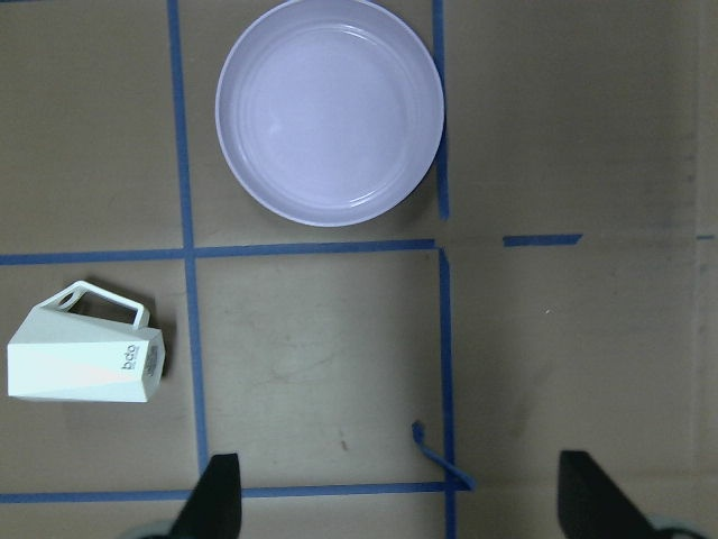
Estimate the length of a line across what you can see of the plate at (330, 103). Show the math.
Physical span ≈ 20.0 cm
Edges: (215, 113), (443, 113)
Span in the image = 443 - 215 = 228 px
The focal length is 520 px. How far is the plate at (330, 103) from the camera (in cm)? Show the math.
Depth = focal length × physical span / span in the image = 520 × 20.0 / 228 = 45.6 cm
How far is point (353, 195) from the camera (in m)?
0.480
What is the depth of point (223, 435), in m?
0.508
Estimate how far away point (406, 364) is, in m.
0.501
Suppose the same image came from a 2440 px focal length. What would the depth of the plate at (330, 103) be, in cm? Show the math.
Depth = focal length × physical span / span in the image = 2440 × 20.0 / 228 = 214.0 cm
